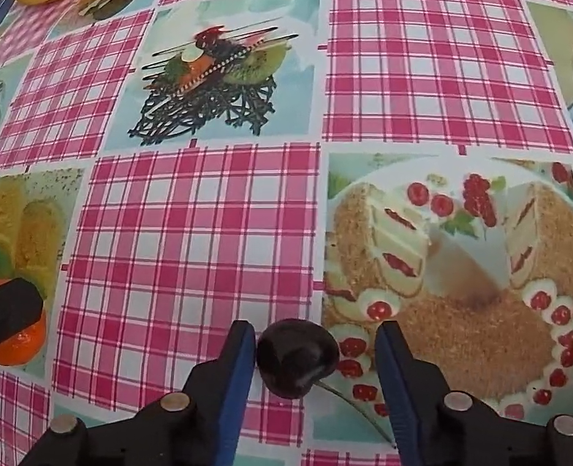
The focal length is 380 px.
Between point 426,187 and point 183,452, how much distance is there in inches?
4.94

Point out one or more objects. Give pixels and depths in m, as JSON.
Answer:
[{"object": "dark cherry", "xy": [296, 358], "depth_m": 0.113}]

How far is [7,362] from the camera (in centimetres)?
11.4

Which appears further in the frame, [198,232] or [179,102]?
[179,102]

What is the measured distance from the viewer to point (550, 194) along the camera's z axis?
13.0 cm

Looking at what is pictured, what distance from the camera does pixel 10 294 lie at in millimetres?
110

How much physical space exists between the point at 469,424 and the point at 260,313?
0.295 feet

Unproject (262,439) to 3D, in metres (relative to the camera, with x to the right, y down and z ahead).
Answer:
(-0.010, 0.075, 0.123)

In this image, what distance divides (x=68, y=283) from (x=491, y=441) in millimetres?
180

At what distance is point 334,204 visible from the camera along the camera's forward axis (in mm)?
147

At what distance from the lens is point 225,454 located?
7.1cm

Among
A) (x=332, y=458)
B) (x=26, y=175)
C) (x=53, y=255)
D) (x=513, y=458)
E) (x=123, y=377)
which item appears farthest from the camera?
(x=26, y=175)

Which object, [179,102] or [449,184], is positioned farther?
[179,102]

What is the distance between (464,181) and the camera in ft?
0.457

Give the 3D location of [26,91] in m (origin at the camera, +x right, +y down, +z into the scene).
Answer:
(-0.205, -0.110, 0.227)

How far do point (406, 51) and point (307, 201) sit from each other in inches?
3.79

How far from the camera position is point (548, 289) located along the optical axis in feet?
0.391

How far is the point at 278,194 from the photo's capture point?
0.153 m
